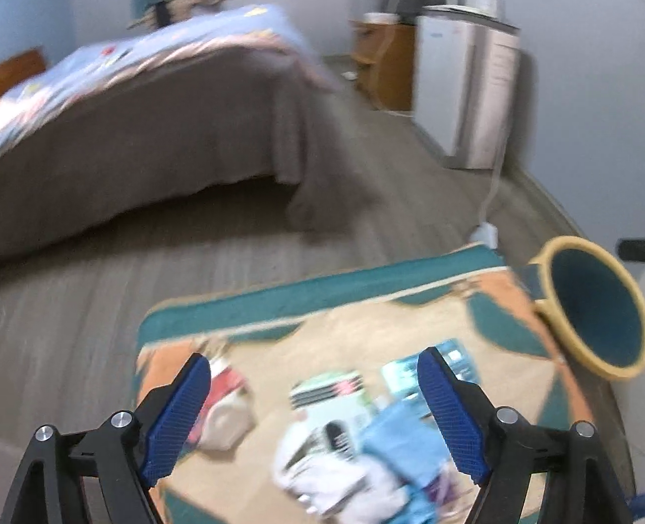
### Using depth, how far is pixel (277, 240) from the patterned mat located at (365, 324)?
About 501 mm, straight-line.

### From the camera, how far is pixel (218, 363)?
305 mm, roughly.

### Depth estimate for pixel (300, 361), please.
The depth is 320 mm.

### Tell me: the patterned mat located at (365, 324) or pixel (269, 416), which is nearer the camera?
Pretty sure it's pixel (269, 416).

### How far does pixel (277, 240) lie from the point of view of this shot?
Pixel (277, 240) sits about 798 mm away.

